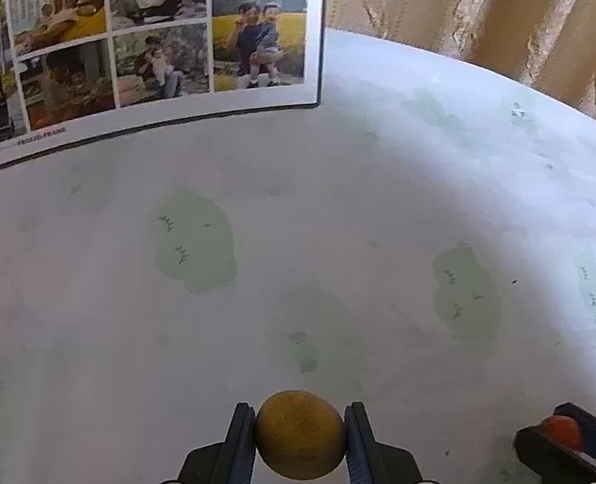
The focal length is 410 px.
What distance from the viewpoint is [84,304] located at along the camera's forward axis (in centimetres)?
17.7

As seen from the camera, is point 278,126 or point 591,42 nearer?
point 278,126

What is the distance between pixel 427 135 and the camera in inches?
11.94

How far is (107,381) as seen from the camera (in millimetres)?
156

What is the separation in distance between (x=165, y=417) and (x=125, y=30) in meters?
0.23

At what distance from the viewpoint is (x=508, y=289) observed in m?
0.22

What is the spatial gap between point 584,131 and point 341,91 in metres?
0.31

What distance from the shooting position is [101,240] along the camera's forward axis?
202 millimetres

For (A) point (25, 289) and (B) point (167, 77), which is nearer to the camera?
(A) point (25, 289)

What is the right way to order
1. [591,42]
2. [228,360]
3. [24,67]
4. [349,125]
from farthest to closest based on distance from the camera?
[591,42]
[349,125]
[24,67]
[228,360]

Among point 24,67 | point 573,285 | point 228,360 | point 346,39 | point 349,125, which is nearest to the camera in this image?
point 228,360

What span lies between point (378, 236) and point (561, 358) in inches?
5.21

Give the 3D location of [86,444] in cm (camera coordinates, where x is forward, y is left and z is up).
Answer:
(13.8, 8.9, -8.0)

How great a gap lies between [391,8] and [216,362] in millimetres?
574

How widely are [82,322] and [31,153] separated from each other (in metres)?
0.14

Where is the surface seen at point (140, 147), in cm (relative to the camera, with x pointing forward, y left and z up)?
(25.1, 10.2, 6.5)

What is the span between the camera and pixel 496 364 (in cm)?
18.9

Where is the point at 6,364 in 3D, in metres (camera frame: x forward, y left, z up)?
(0.151, 0.139, -0.051)

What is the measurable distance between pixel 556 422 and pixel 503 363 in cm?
5.0

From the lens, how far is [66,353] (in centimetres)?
16.1

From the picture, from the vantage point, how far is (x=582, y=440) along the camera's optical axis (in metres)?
0.14

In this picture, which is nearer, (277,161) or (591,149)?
(277,161)

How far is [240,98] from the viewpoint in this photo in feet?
0.91
